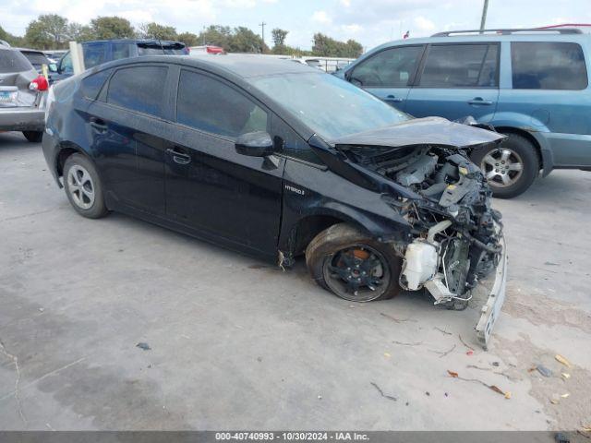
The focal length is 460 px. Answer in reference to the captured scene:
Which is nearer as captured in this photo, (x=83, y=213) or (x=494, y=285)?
(x=494, y=285)

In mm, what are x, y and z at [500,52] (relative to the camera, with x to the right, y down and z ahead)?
(2545, -2099, 5676)

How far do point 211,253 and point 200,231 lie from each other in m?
0.35

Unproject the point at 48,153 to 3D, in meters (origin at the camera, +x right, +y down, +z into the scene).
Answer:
(-2.58, -0.71, 4.79)

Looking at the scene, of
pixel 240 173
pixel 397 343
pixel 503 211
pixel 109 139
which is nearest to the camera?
pixel 397 343

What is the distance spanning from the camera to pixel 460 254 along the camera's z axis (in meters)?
3.17

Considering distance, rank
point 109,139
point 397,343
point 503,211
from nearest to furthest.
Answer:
1. point 397,343
2. point 109,139
3. point 503,211

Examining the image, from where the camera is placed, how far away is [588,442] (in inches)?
87.4

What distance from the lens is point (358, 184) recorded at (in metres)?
3.09

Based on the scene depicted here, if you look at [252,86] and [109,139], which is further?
[109,139]

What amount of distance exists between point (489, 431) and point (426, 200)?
140 centimetres

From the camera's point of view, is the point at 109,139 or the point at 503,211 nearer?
the point at 109,139

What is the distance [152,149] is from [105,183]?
84cm

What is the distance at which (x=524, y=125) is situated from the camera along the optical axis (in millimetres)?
5402

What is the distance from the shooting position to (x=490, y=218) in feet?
10.5

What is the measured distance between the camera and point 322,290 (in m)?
3.55

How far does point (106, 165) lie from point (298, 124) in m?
2.06

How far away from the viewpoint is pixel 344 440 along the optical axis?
222cm

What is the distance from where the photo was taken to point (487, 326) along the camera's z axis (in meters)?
2.80

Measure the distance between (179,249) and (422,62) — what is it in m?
4.13

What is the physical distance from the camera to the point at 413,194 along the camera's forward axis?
301 cm

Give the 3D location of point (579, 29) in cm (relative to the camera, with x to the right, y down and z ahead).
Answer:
(349, -235, 563)

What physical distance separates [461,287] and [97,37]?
235ft
